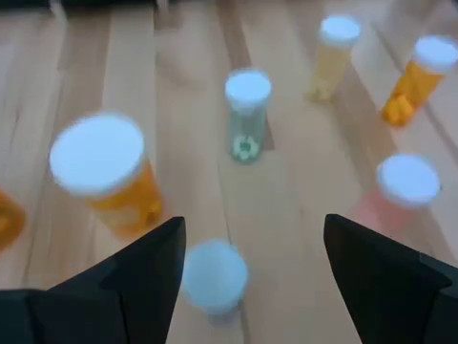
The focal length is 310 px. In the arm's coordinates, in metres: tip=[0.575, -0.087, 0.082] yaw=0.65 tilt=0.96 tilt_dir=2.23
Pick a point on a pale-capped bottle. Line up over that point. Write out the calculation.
Pale-capped bottle: pixel (215, 275)
Going straight down, the gripper lands at: (245, 289)
Offset right in the image ~ -0.014 m
Offset up in the image ~ -0.010 m, after correcting for the viewing angle (in raw pixels, the point is above the landing spot)
Image right, in the arm's axes = (cos(yaw), sin(yaw)) = (cos(0.65), sin(0.65)) = (0.796, 0.605)
Image up, in the arm's axes = (-sin(yaw), cos(yaw)) = (-0.605, 0.796)
Move = offset right * image right + offset up * image up = -0.014 * (0.796, 0.605) + (-0.010) * (-0.605, 0.796) = (-0.005, -0.016) m
Goal = tip + move = (0.575, -0.087) + (-0.005, -0.016) = (0.570, -0.103) m
Length of the move = sqrt((-0.005)**2 + (-0.016)**2) = 0.017 m
Lined up before the move (within 0.02 m)? 0.017 < 0.02, so yes
